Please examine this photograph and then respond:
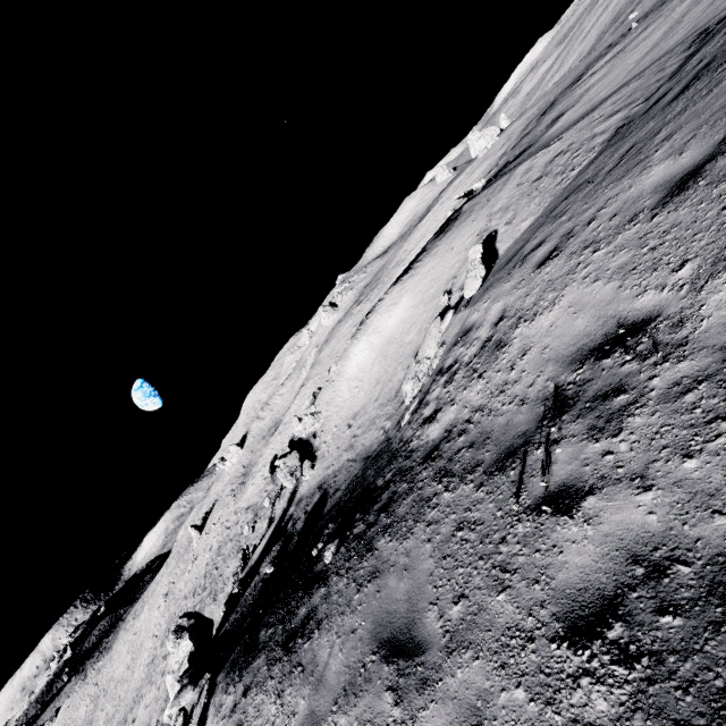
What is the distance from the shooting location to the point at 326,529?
9781 mm

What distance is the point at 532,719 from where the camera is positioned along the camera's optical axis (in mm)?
2404

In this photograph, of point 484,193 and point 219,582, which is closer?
point 484,193

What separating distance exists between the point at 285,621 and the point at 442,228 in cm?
1677

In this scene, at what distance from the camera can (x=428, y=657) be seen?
351 cm

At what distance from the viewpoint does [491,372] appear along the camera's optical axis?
614cm

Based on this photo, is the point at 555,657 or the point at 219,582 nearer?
the point at 555,657

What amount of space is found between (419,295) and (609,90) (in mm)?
9511

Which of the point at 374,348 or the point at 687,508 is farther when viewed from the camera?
the point at 374,348

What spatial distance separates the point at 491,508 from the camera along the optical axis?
4141mm

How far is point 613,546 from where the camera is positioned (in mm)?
2684

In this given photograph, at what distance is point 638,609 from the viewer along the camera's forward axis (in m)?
2.29

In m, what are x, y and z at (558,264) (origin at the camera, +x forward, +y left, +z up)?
(6.08, -3.28, 1.64)

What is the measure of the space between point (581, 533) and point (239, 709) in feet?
23.2

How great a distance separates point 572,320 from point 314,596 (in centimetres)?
649

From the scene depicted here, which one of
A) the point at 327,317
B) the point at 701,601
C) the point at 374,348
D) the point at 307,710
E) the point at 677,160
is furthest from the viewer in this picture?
the point at 327,317

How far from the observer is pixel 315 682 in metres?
4.87

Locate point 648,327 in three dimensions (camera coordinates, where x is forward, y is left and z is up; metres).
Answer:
(3.75, -2.95, 0.37)

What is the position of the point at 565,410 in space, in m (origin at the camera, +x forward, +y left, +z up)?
(4.14, -2.31, -0.54)

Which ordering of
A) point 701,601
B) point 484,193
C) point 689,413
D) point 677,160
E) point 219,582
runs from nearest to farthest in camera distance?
point 701,601 < point 689,413 < point 677,160 < point 484,193 < point 219,582

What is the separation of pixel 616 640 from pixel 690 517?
916 mm

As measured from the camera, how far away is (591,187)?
7.25 m

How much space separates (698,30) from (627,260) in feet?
34.0
